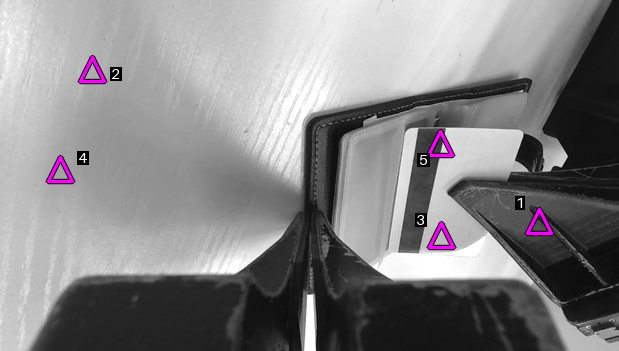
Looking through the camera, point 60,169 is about 8.6 centimeters away.
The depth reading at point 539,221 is 15.7 centimeters.
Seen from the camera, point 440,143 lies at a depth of 15.5 centimeters.
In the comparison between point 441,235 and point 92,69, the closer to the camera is point 92,69.
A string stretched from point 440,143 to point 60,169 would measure 14.9 centimeters.
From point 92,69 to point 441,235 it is 17.9 centimeters.
